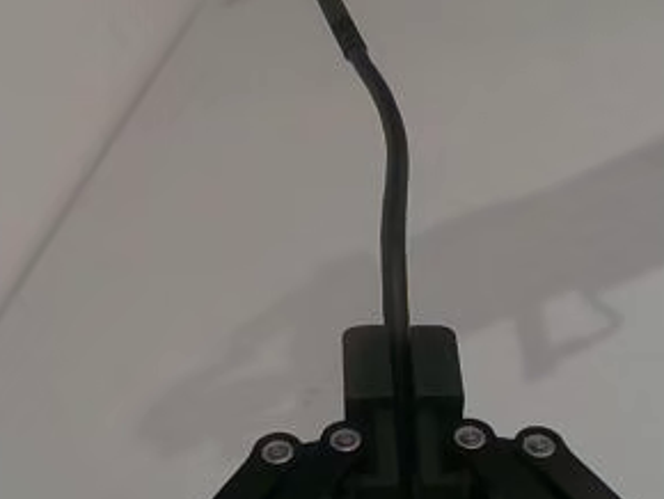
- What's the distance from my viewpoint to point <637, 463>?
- Approx. 30.7 cm
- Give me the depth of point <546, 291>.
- Approx. 38.5 cm
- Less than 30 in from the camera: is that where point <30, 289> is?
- Yes
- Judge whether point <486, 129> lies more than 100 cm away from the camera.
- No
